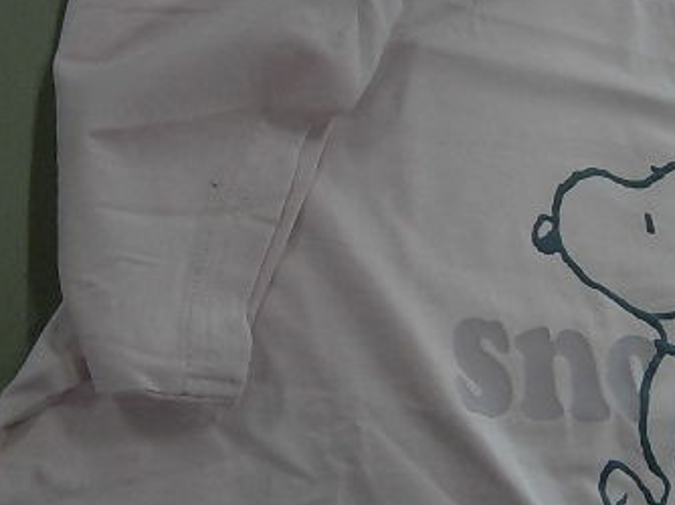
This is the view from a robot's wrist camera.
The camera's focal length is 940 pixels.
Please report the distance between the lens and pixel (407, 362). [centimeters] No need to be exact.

Approx. 32 centimeters

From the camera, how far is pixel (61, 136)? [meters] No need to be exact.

Approx. 0.30 meters

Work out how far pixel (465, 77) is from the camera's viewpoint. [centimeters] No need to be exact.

Approx. 37 centimeters

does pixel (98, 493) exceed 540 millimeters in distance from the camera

No

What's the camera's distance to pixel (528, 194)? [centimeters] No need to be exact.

Approx. 37 centimeters

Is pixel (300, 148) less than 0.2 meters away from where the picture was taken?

No

